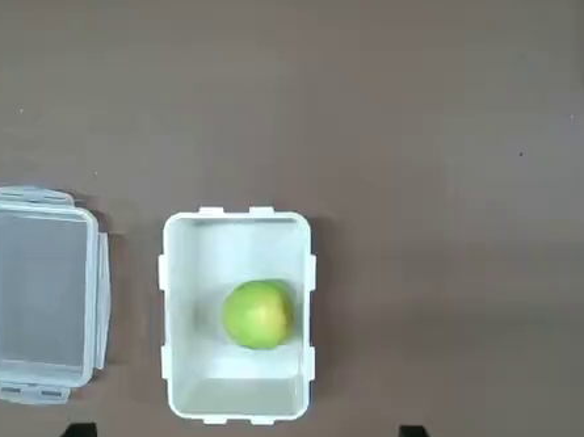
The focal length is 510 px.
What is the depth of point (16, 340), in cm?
64.4
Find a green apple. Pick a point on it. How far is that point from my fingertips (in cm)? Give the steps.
Where the fingertips would meet: at (250, 433), depth ≈ 15.6 cm
Green apple: at (257, 312), depth ≈ 56.0 cm
Ahead = object depth − fingertip depth = 56.0 − 15.6 = 40.4 cm
Right of the fingertips ≈ -1.4 cm
Down from the fingertips ≈ -0.2 cm
Straight-line distance = √(ahead² + right² + down²) = √(40.4² + (-1.4)² + (-0.2)²) = 40.4 cm
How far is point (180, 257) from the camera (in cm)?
57.3
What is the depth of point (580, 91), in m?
0.594
